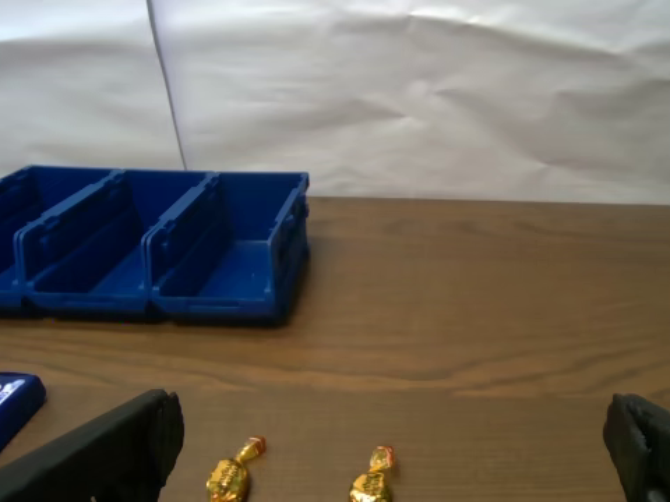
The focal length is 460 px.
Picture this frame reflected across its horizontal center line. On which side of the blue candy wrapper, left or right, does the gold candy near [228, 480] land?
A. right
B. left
A.
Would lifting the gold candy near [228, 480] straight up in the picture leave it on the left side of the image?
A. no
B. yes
B.
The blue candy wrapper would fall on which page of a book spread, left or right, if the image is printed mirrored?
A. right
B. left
A.
